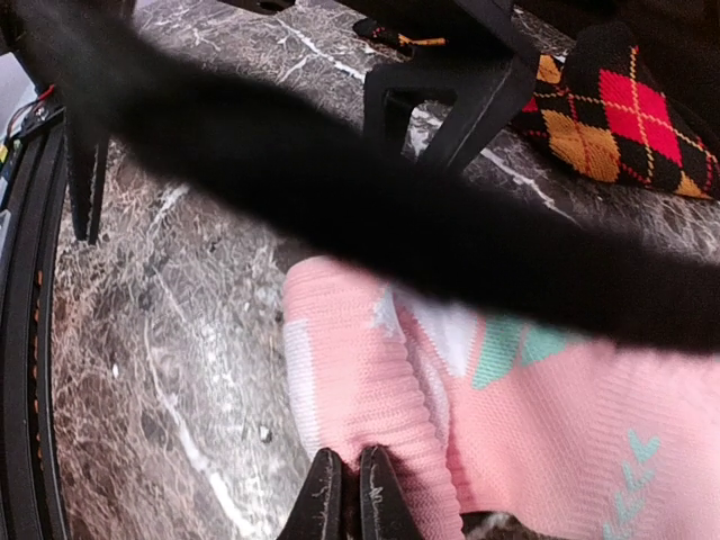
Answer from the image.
Operator: If the wrist camera rolled 180 degrees about its lens axis, on which side of the pink sock at (x=506, y=428) would the black argyle sock at (x=624, y=118) appear, right or left?
Robot: left
Operator: Reading the picture upward from its lower edge, which comes last, the black argyle sock at (x=624, y=118) or the pink sock at (x=506, y=428)?
Robot: the black argyle sock
Operator: If the black argyle sock at (x=624, y=118) tows the pink sock at (x=506, y=428) behind it, which way is the pair heading in the image, left or right?
Robot: right
